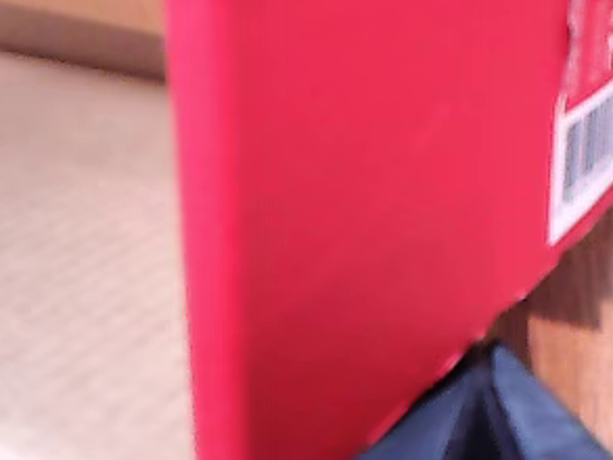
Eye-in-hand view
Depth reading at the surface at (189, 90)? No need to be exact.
Around 70 millimeters.
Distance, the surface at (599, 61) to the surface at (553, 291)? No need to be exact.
Around 69 millimeters.
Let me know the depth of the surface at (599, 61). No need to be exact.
Around 136 millimeters.
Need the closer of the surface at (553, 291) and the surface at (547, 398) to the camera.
The surface at (547, 398).
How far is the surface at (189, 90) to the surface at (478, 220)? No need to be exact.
Around 51 millimeters.
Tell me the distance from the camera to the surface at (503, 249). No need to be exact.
Around 120 millimeters.
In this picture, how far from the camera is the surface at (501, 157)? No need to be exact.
Around 112 millimeters.
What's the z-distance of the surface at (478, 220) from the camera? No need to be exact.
Around 111 millimeters.
